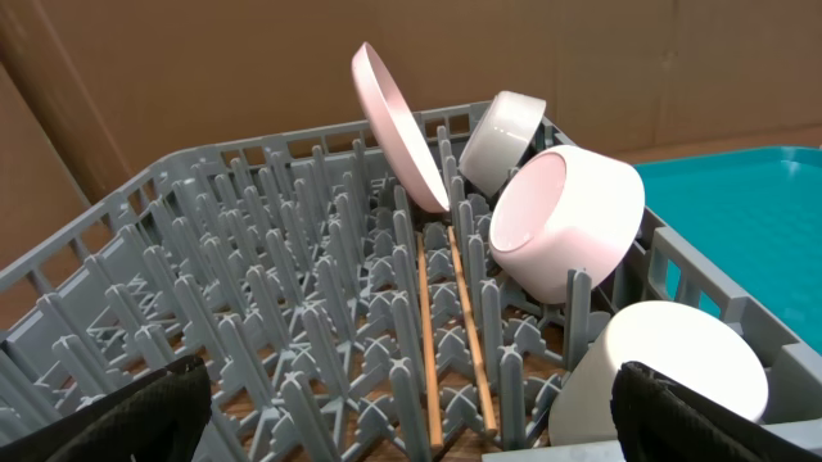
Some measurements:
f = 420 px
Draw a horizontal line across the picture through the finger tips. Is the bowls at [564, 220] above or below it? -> Above
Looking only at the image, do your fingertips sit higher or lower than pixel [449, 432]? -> Higher
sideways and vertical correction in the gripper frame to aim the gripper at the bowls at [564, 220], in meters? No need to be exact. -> Right by 0.09 meters, down by 0.04 meters
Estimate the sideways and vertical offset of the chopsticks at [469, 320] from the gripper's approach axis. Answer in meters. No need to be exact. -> Right by 0.04 meters, down by 0.12 meters
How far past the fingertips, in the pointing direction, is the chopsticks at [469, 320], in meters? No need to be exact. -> 0.18 meters
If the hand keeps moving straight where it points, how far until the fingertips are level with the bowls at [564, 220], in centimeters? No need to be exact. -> 17 centimeters
